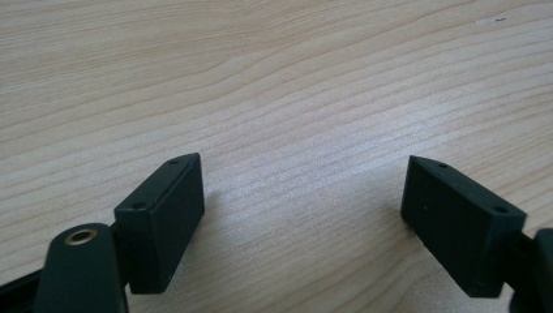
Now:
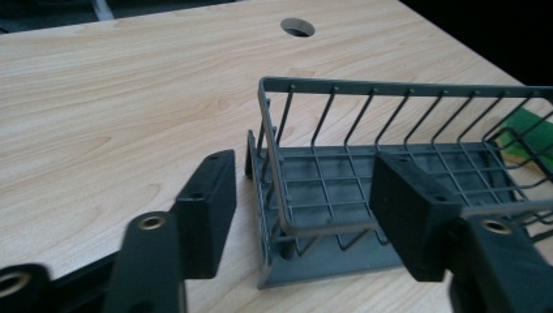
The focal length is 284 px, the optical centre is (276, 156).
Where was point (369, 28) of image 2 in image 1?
out of view
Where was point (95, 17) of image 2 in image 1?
out of view
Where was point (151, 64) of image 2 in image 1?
out of view
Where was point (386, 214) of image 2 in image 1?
on the gripper
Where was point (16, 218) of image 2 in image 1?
out of view
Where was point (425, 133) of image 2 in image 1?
out of view
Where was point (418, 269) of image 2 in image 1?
on the gripper
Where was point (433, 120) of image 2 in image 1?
out of view
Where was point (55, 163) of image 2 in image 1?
out of view
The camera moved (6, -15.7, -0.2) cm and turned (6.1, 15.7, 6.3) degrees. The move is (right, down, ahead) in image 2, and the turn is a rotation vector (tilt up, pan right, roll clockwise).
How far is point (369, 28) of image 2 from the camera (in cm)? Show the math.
Same point in image 1: out of view, so can't triangulate
Depth by eye ≈ 43.7 cm
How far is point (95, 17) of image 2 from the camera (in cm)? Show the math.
Same point in image 1: out of view, so can't triangulate
Depth by eye ≈ 135.3 cm
